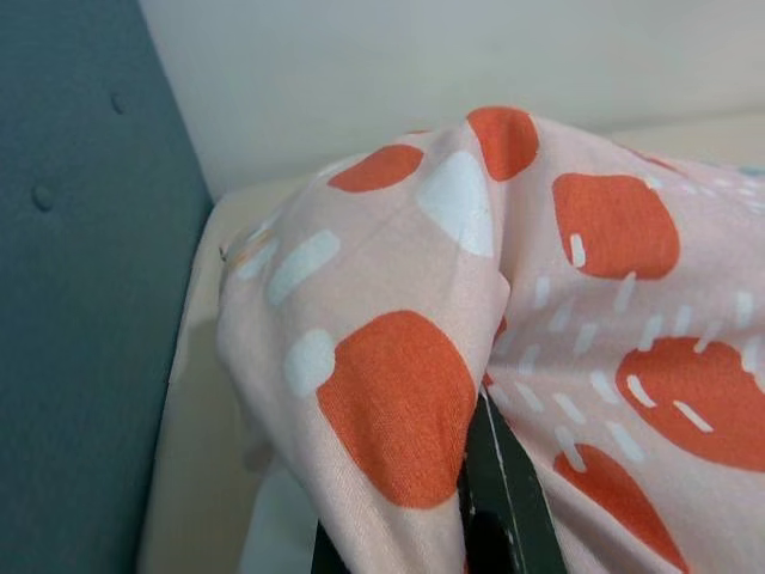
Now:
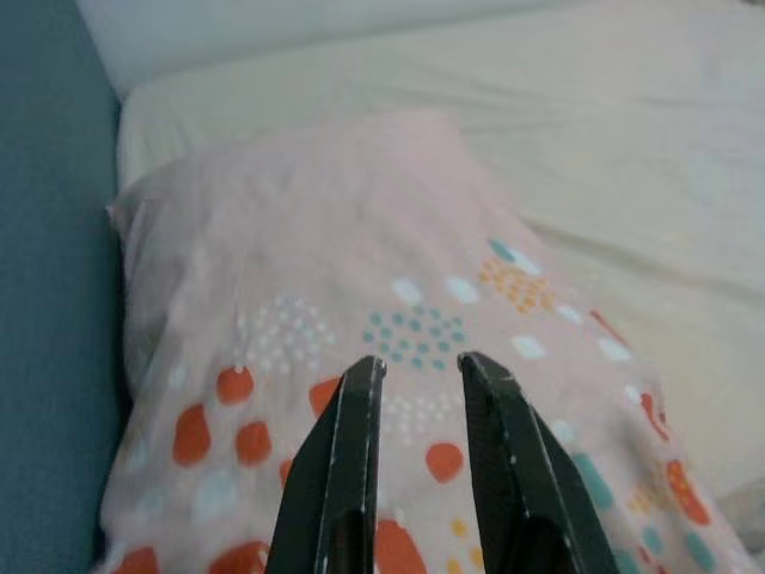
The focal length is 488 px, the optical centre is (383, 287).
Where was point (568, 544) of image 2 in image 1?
on the gripper
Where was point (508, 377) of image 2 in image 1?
on the gripper
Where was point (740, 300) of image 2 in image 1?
out of view
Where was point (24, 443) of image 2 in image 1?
out of view
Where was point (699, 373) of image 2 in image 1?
out of view
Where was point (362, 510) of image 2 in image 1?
on the gripper
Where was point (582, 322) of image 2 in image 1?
out of view
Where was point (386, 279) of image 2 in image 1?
out of view
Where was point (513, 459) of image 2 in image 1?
on the gripper
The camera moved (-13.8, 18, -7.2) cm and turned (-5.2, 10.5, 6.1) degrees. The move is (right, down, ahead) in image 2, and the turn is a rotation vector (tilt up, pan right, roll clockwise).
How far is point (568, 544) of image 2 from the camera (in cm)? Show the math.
Match in image 1: it moves with the camera, so can't triangulate
Depth by eye ≈ 6.4 cm
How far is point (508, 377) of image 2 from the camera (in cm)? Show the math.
Match in image 1: it moves with the camera, so can't triangulate
Depth by eye ≈ 9.5 cm
